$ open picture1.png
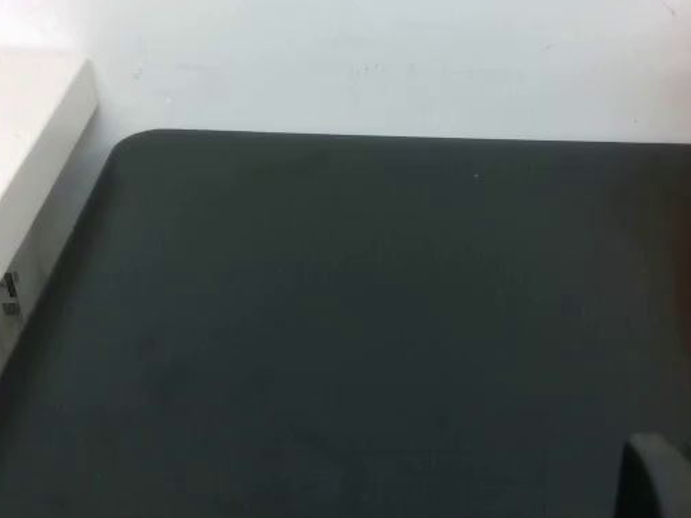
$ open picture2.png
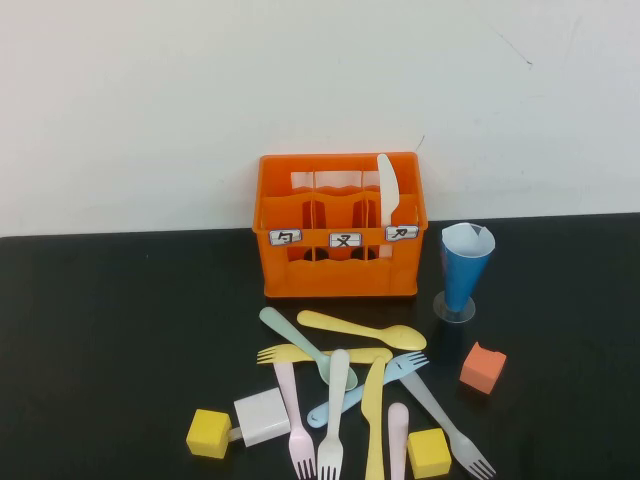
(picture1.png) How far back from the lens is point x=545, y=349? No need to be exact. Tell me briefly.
From the lens, point x=545, y=349 is about 39 centimeters away.

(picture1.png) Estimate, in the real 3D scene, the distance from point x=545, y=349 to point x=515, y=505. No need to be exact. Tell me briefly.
The real-world distance between point x=545, y=349 and point x=515, y=505 is approximately 9 centimeters.

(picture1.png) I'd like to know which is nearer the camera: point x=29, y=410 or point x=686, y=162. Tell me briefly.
Comparing how far point x=29, y=410 and point x=686, y=162 are from the camera, the nearer is point x=29, y=410.

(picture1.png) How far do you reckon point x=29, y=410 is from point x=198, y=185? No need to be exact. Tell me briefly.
The distance from point x=29, y=410 to point x=198, y=185 is 18 centimeters.

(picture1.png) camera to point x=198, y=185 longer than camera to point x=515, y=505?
Yes.

